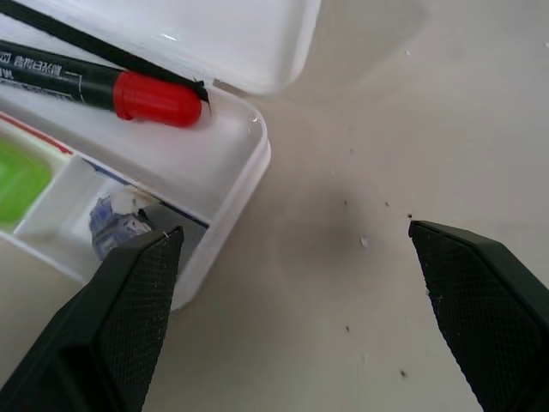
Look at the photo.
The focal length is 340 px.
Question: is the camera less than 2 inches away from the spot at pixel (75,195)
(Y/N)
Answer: N.

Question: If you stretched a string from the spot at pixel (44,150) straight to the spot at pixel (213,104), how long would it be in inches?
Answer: It's about 2.9 inches.

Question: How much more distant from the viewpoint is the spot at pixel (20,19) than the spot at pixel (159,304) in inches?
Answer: Roughly 2.8 inches farther from the camera.

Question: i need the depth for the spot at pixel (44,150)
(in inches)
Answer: Depth: 5.5 inches.

